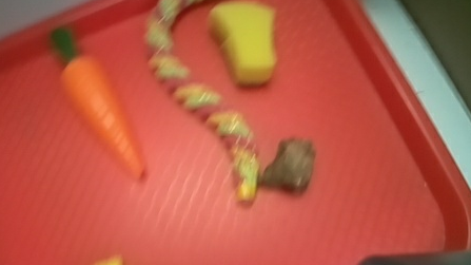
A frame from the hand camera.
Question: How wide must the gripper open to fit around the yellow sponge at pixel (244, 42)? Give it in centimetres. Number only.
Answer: 3.9

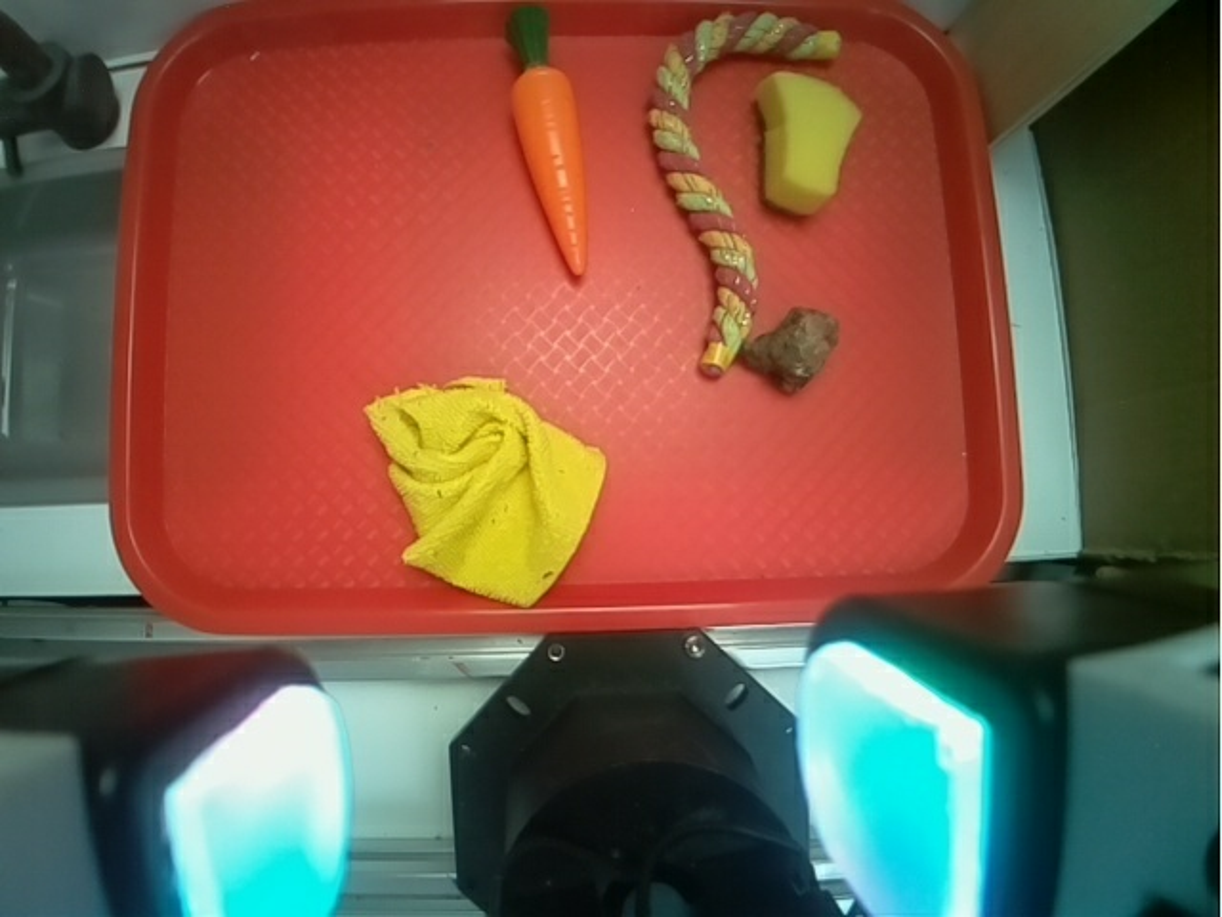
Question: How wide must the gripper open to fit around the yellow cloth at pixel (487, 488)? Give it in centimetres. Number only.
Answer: 10.2

